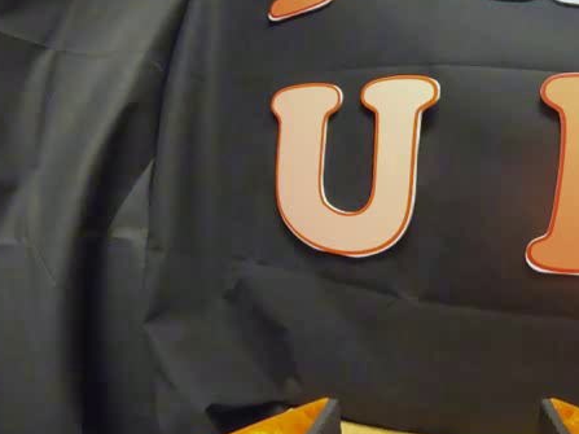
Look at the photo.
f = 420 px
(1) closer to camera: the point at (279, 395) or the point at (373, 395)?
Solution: the point at (373, 395)
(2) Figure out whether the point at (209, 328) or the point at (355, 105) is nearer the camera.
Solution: the point at (355, 105)
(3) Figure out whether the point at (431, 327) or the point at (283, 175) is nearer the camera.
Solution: the point at (431, 327)
